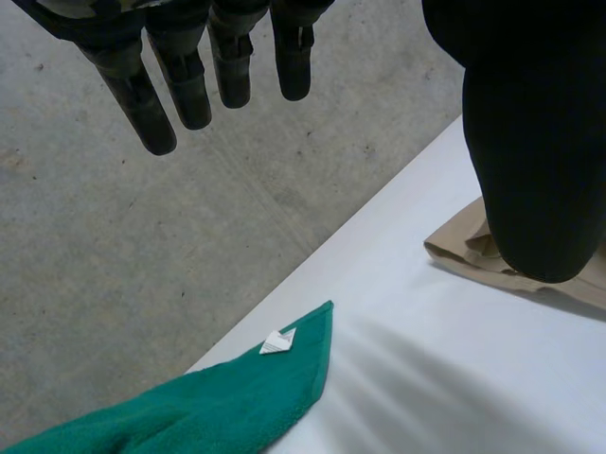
Identify the one closer to the camera: the spot at (292, 264) or the small white label at (277, 343). Answer: The small white label at (277, 343) is closer.
Could you check which is nearer to the camera, the spot at (299, 211) or the spot at (459, 328)? Answer: Should be the spot at (459, 328).
Distance of the spot at (292, 264) relative to the spot at (459, 328)? Roughly is fine. Answer: Close to 16 inches.
So how far away from us is the spot at (17, 175) in this picture? Roughly is fine. Answer: That's 21 inches.
The spot at (26, 155) is how far from the camera? Roughly is fine. Answer: Depth: 21 inches.
Report the depth value at the spot at (187, 337). Roughly is fine. Answer: I'd say 24 inches.
